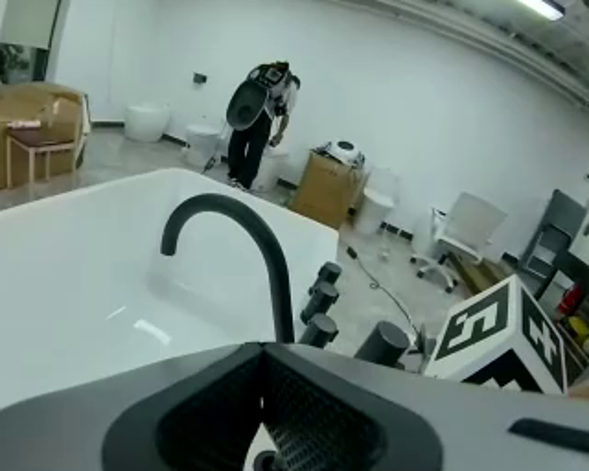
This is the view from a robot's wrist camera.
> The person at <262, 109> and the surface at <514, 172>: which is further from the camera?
The surface at <514, 172>.
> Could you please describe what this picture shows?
A gripper is held near a white bathtub with a dark curved faucet, in a white-walled room where a person stands among toilets, boxes and chairs.
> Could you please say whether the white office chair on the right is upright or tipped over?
Upright
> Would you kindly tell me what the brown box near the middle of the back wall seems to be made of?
Cardboard
